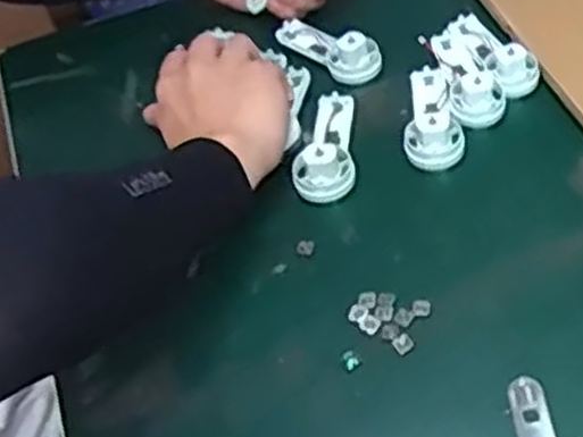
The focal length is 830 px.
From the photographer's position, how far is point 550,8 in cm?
62.6

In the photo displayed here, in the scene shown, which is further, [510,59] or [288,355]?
[510,59]

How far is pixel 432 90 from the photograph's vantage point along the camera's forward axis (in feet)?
1.99

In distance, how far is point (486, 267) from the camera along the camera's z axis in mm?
493

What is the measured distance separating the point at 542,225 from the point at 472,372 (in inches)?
4.30

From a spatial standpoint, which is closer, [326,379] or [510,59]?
[326,379]

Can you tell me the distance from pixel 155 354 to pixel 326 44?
0.937 ft

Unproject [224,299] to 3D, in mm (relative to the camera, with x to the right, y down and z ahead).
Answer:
(-38, 47, 512)

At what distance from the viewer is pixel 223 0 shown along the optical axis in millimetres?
718

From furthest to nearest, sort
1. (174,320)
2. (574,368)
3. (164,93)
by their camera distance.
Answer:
(164,93) → (174,320) → (574,368)

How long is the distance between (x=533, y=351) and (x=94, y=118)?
15.61 inches

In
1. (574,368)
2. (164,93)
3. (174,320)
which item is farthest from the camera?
(164,93)

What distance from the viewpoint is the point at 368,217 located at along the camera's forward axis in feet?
1.78

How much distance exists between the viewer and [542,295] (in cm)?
47.0

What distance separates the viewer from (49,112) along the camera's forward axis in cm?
69.5

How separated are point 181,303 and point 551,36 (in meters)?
0.34

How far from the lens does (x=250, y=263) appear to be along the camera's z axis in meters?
0.52

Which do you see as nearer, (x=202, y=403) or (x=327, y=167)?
(x=202, y=403)

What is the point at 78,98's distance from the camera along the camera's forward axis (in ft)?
2.28

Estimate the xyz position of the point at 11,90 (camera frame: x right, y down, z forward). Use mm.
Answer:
(-221, -105, 713)

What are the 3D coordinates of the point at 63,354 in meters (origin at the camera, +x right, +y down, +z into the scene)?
(-0.095, 0.057, 0.383)

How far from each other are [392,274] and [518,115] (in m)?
0.16

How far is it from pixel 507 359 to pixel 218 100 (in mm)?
258
